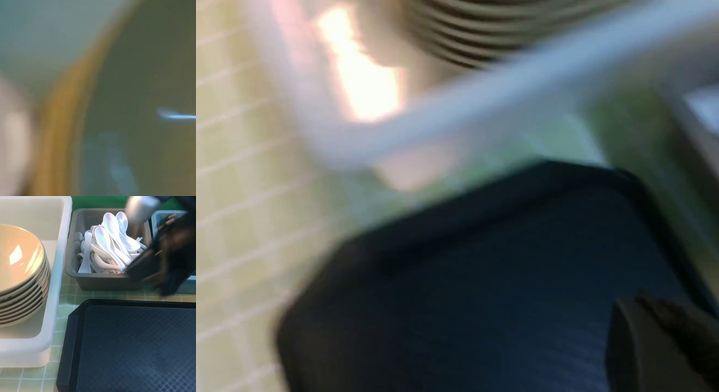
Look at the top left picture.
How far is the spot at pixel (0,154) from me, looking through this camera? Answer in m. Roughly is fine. 0.27 metres
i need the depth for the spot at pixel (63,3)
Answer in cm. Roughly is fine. 43 centimetres
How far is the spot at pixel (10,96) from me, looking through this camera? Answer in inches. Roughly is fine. 11 inches
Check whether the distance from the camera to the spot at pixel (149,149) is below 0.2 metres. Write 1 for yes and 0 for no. 0
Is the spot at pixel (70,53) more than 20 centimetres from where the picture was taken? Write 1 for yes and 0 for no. 1
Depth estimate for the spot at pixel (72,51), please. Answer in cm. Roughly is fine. 41 centimetres
